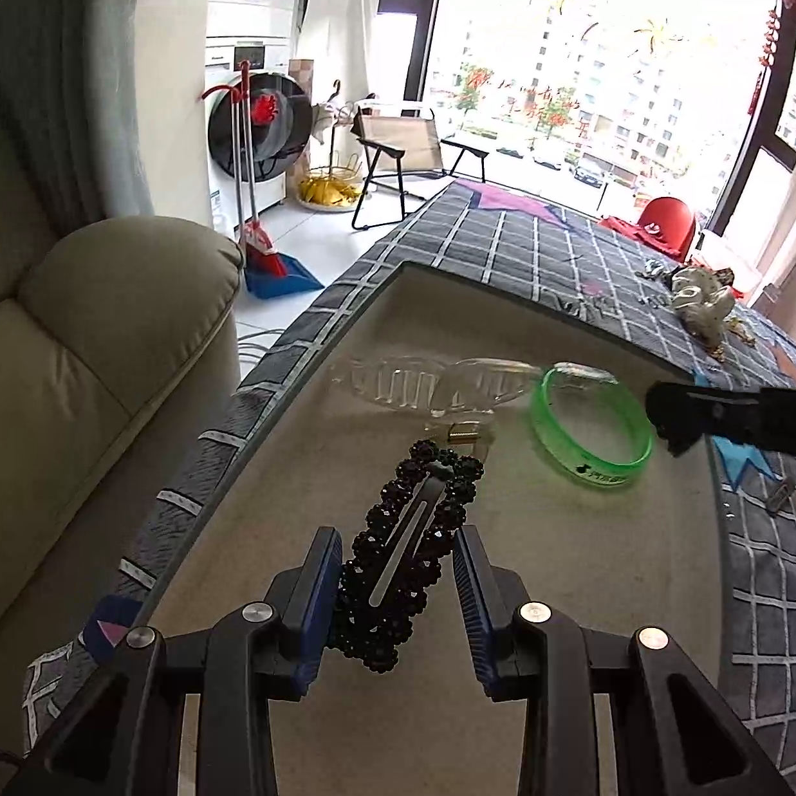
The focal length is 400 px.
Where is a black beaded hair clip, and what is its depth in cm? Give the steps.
Location: (434, 482)
Edges: (359, 533), (440, 572)
Size in the image = sqrt((440 - 359)^2 + (572 - 533)^2) = 90 px
Real size: about 2.8 cm
Depth = focal length * real size / size in the image = 400 * 2.8 / 90 = 12.4 cm
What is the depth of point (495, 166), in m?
1.70
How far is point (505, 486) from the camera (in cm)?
17.5
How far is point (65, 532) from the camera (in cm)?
30.7
